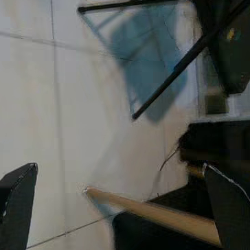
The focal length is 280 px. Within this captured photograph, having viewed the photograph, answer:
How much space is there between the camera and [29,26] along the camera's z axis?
2.721 ft

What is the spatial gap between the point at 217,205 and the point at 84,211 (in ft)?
2.97

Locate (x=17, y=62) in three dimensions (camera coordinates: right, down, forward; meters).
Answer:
(-0.319, -0.186, 0.801)

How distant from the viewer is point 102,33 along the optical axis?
1.10 meters

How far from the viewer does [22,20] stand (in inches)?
32.13

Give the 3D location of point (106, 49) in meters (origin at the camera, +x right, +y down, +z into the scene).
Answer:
(-0.078, -0.301, 1.112)

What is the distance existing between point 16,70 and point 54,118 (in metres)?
0.19

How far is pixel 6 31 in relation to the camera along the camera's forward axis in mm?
784

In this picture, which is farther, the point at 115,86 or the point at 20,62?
the point at 115,86

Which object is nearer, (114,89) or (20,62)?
(20,62)

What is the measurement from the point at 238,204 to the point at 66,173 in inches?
34.17

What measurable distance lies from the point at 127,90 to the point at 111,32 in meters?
0.24

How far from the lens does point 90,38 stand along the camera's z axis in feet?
3.45

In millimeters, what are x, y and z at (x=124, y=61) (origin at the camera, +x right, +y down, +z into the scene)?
(-5, -269, 1195)

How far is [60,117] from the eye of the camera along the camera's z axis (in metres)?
0.91

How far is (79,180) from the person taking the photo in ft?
3.12

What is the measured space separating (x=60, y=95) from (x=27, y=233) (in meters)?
0.86

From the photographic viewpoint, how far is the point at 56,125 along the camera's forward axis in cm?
89.4

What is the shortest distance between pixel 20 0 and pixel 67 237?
30.25 inches

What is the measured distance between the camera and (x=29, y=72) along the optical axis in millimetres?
826

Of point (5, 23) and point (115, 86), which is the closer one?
point (5, 23)
